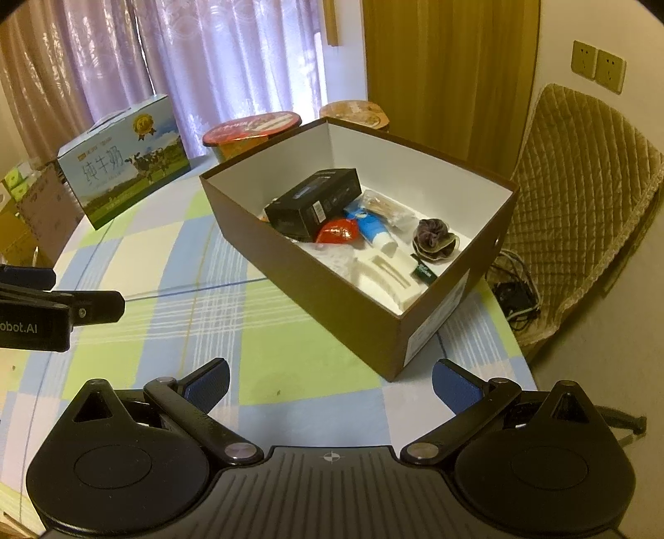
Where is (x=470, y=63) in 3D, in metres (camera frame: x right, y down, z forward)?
(0.355, -0.571, 0.574)

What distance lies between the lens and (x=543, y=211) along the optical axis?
2.172ft

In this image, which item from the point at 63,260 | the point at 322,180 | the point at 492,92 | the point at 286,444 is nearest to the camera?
the point at 286,444

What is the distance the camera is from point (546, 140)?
0.583m

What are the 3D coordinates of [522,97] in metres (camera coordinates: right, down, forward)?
(0.552, -0.552, 0.640)

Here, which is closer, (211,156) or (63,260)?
(63,260)

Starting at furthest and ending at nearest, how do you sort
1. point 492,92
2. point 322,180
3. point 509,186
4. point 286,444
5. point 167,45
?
point 167,45, point 492,92, point 322,180, point 509,186, point 286,444

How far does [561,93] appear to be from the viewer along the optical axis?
1.583 ft

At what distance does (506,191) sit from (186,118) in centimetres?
147.7

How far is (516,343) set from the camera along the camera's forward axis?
0.308 metres

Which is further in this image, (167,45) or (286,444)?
(167,45)

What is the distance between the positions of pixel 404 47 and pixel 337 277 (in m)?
0.654

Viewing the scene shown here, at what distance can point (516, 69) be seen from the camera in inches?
22.71

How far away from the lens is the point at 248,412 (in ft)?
0.959

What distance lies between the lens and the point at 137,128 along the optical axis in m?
0.492

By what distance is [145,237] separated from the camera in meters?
0.505

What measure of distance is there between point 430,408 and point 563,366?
31.25 inches

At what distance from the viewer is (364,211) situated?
0.459m

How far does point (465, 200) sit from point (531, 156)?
20.04 inches

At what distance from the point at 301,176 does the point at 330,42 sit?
2.234 ft

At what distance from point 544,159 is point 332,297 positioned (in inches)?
28.80

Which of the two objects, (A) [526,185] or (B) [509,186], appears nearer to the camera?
(B) [509,186]

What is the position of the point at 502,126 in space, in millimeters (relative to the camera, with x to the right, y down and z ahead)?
(503, -477, 719)
